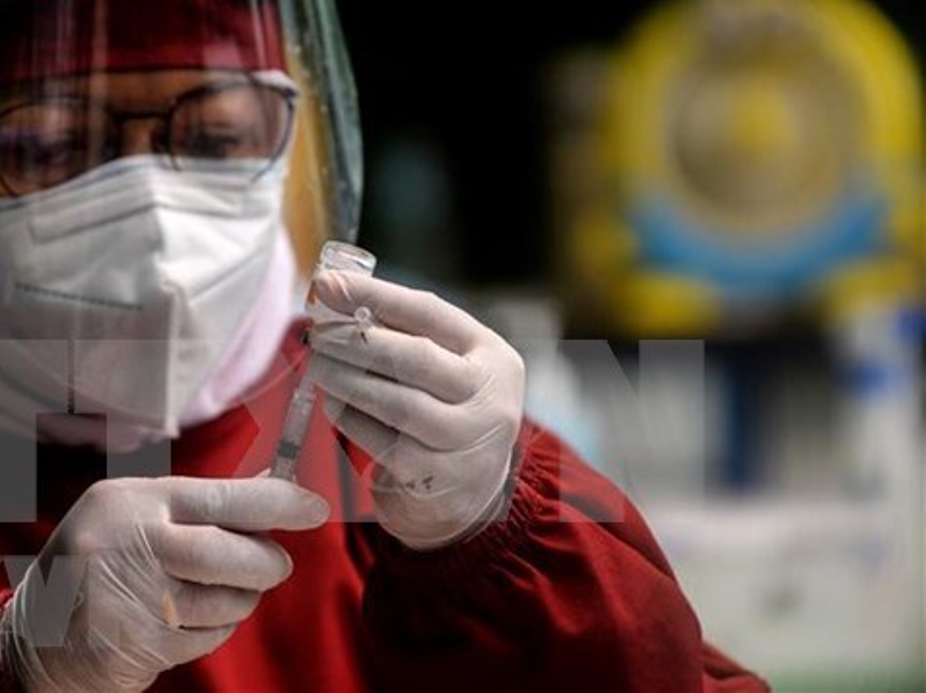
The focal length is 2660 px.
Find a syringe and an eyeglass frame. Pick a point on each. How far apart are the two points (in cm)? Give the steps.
Syringe: at (305, 387), depth ≈ 102.8 cm
Eyeglass frame: at (144, 113), depth ≈ 110.9 cm
Difference in the image plane ≈ 13.0 cm
Depth difference = 110.9 - 102.8 = 8.1 cm
Total distance = sqrt(difference in the image plane^2 + depth difference^2) = sqrt(13.0^2 + 8.1^2) = 15.3 cm
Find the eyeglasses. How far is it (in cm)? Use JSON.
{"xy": [98, 132], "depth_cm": 110.3}
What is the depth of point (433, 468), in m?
1.011
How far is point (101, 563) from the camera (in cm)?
101.6
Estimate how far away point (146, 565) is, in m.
1.009
